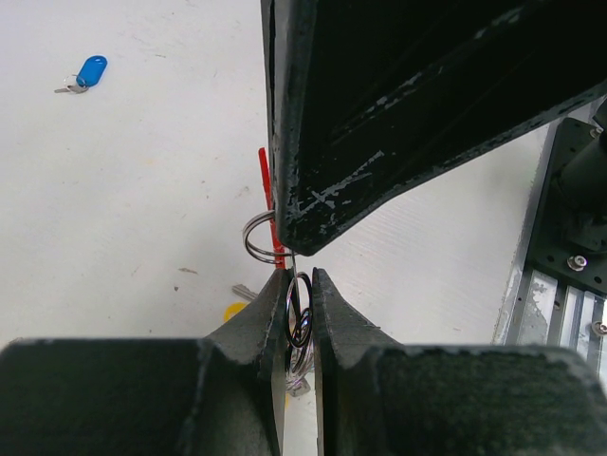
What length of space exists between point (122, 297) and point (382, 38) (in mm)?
276

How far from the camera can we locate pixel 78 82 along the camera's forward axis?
380mm

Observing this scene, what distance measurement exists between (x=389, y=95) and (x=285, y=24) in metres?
0.02

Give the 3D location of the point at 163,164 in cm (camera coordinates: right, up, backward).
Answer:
(-12.9, 6.2, -34.2)

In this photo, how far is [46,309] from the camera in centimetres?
27.2

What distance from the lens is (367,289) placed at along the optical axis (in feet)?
0.97

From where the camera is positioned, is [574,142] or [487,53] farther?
[574,142]

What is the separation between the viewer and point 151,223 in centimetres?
31.2

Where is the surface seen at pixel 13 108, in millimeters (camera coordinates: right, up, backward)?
(-286, 121, -363)

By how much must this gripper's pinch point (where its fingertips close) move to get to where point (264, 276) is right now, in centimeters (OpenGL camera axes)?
(-3.2, -1.8, -14.6)

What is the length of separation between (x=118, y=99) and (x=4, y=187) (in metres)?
0.13

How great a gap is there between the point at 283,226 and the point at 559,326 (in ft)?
0.98

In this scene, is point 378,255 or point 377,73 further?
point 378,255

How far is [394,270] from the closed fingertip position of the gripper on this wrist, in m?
0.17

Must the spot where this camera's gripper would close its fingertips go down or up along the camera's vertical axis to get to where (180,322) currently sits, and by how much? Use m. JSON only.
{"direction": "down", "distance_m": 0.049}

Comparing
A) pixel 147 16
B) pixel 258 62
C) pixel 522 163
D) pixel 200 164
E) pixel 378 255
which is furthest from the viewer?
pixel 147 16

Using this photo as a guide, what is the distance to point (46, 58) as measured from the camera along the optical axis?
40.0cm

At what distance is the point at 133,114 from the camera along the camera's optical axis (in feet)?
1.21

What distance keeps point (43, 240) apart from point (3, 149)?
0.11 m

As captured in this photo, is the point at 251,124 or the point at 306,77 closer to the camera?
the point at 306,77

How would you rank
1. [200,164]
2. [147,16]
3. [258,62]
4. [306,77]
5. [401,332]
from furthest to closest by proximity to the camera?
[147,16] → [258,62] → [200,164] → [401,332] → [306,77]

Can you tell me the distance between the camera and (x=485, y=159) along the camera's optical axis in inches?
14.55

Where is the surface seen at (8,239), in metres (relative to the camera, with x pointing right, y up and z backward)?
(-0.238, -0.007, -0.296)

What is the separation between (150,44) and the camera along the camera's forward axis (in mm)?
422

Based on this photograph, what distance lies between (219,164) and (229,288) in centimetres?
12.2

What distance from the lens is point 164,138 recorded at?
35.7 centimetres

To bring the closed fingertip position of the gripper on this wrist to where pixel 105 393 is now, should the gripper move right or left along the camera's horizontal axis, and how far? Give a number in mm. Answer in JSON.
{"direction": "left", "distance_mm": 17}
